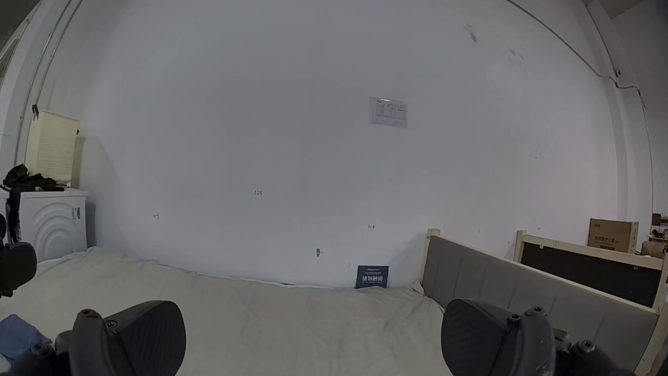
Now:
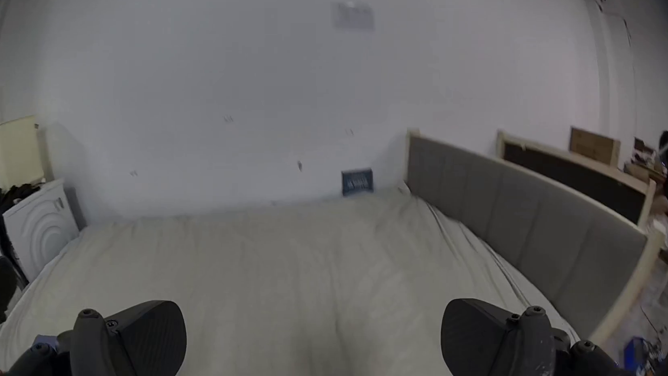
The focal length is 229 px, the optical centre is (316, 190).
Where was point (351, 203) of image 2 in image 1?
[364, 297]
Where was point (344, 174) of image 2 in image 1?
[360, 267]
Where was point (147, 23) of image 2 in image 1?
[203, 81]
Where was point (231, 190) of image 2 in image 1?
[246, 261]
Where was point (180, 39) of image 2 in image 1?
[229, 106]
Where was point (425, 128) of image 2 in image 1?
[445, 231]
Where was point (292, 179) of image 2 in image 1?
[308, 264]
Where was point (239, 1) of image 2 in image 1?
[289, 83]
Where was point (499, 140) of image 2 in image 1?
[518, 241]
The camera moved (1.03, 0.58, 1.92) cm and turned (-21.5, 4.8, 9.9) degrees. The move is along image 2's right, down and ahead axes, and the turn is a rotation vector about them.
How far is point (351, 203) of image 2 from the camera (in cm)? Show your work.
In image 1: (364, 297)
Lens distortion: too large to triangulate
Depth ≈ 108.7 cm
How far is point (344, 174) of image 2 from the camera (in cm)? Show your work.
In image 1: (360, 267)
Lens distortion: small
Without the rotation = (360, 267) rotated by (21.5, -4.8, -9.9) degrees = (343, 172)
Shift in y = 172 − 174 = -2 px, too small to triangulate
Depth ≈ 123.6 cm
